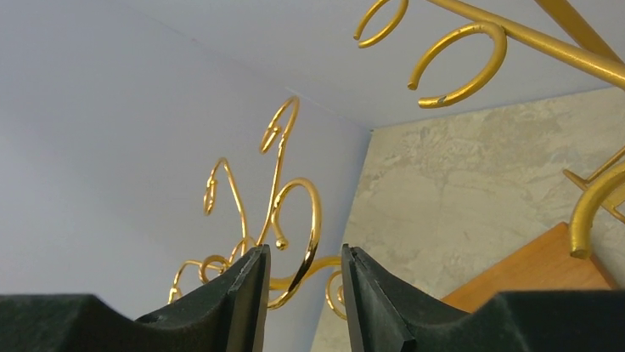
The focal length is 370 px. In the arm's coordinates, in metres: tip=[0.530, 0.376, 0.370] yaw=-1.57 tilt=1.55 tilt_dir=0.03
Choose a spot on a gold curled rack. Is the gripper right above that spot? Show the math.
Gold curled rack: at (610, 188)
Spot straight below the gripper: below the picture
Offset right in the picture ~ 0.095 m
Offset up in the picture ~ -0.030 m (measured in the arm's xy plane; from this camera angle, the point appears above the landing spot)
Picture right, in the arm's axes = (cos(yaw), sin(yaw)) = (cos(-1.57), sin(-1.57)) = (0.001, -1.000)
Picture up, in the arm's axes = (-sin(yaw), cos(yaw)) = (1.000, 0.001)
Move = offset right * picture right + offset up * picture up = 0.095 * (0.001, -1.000) + (-0.030) * (1.000, 0.001) = (-0.030, -0.095) m
Goal = tip + move = (0.530, 0.376) + (-0.030, -0.095) = (0.500, 0.281) m
Distance to move = sqrt((-0.030)**2 + (-0.095)**2) = 0.100 m
Lined up (within 0.02 m)? 0.100 >= 0.02, so no
